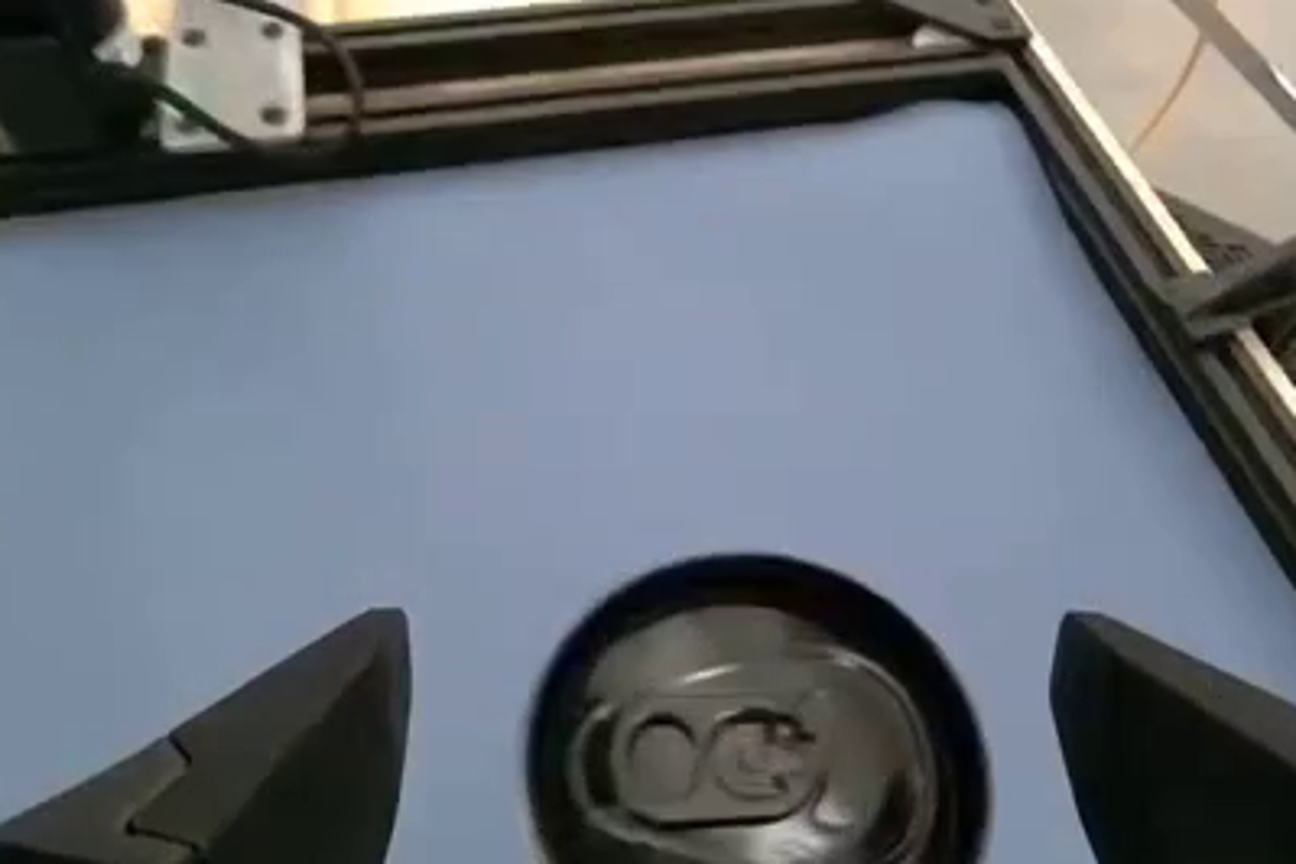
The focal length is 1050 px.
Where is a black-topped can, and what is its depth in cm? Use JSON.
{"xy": [751, 735], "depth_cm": 13.2}
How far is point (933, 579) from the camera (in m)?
0.316
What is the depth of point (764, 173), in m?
0.417
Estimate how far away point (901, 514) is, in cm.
32.9
